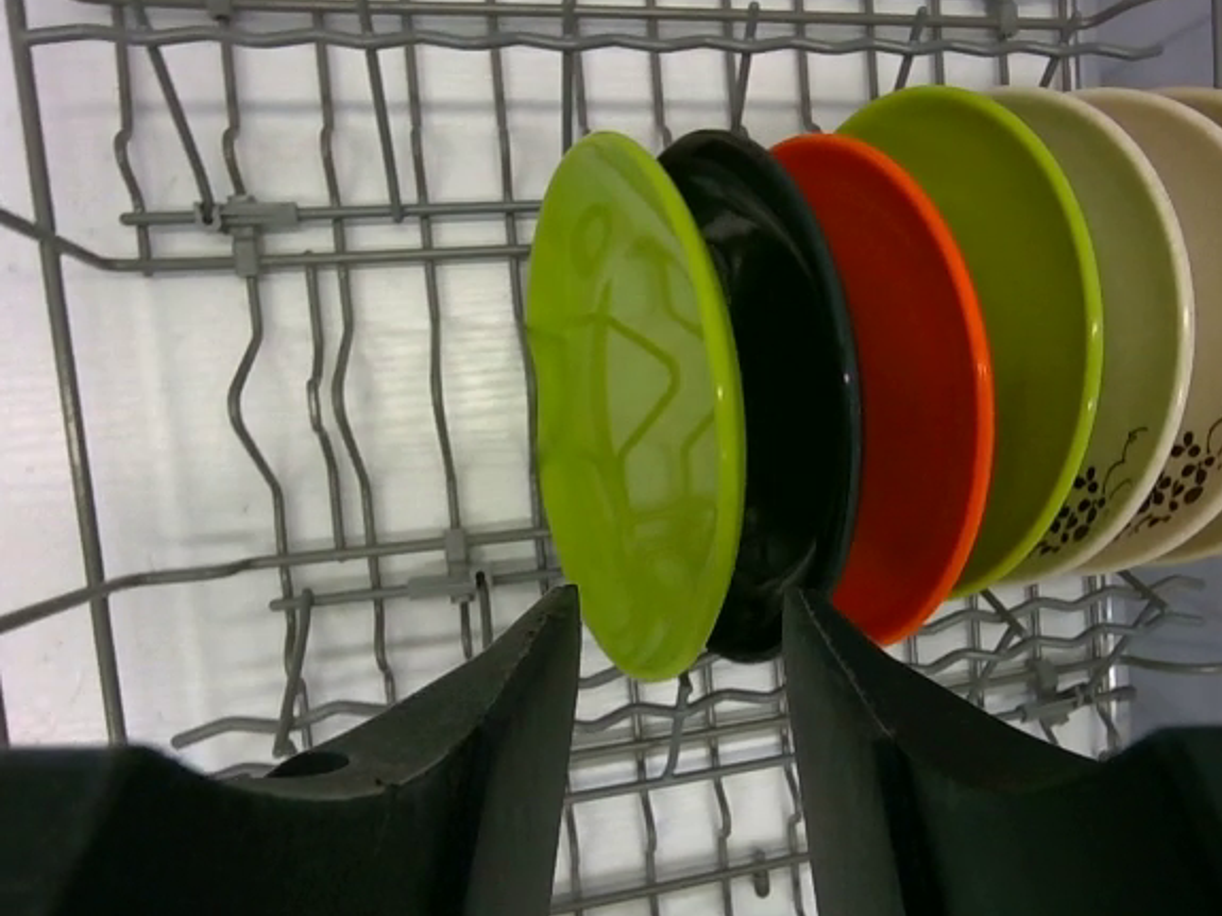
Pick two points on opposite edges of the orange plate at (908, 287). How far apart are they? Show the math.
Actual size ≈ 11.7 cm
Edge pixels: (867, 144), (929, 614)
Size in pixels = √((929 − 867)² + (614 − 144)²) = 474 px
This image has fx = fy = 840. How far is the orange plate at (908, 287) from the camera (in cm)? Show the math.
Distance = focal length × actual size / size in pixels = 840 × 11.7 / 474 = 20.7 cm
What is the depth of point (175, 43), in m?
0.267
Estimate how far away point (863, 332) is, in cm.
22.3
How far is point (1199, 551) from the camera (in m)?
0.252
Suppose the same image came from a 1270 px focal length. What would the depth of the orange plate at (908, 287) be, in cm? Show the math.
Distance = focal length × actual size / size in pixels = 1270 × 11.7 / 474 = 31.3 cm
